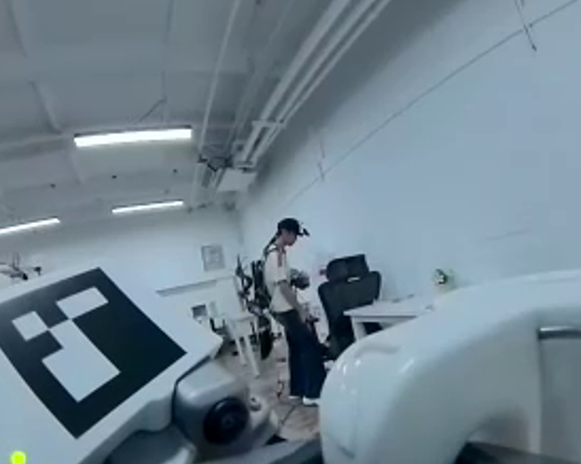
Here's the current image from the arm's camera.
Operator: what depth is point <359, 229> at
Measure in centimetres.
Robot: Somewhere near 275.4 centimetres.
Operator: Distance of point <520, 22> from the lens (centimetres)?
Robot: About 122.2 centimetres.
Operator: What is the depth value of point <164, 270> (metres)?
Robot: Maybe 5.164 metres.
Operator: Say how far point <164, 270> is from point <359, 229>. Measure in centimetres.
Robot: roughly 358.0 centimetres
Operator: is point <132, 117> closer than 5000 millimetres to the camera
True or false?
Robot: True
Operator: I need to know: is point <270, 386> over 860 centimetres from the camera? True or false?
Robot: False
